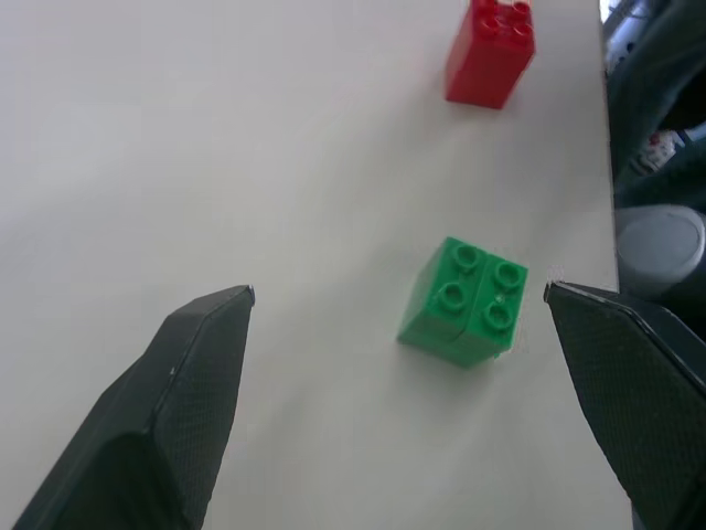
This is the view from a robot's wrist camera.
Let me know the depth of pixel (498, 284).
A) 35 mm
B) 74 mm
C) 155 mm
C
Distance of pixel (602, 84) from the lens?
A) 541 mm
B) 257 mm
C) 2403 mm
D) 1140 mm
B
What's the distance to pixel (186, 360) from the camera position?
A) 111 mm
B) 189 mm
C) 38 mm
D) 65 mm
D
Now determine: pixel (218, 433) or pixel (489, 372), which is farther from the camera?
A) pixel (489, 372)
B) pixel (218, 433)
A
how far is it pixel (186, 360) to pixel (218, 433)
19 mm
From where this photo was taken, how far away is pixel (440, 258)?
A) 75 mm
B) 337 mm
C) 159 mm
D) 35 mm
C
